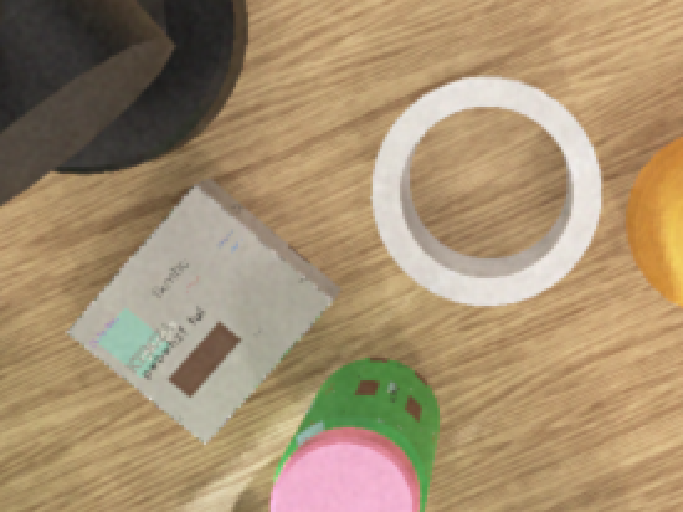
### Along the viewing direction, how far away is the spot at (222,421) in cm? Roughly is fine.
55 centimeters

### For the box at (204,309) and the jar at (358,468), which is farther from the camera?
the box

### What's the front-to-back distance from the spot at (26,50) to the spot at (232,43), relative to the camera in cm? Roughly is fine.
16 centimeters

### The spot at (619,252) is less than 93 centimeters from camera, true? Write 1 for yes and 0 for no.
1

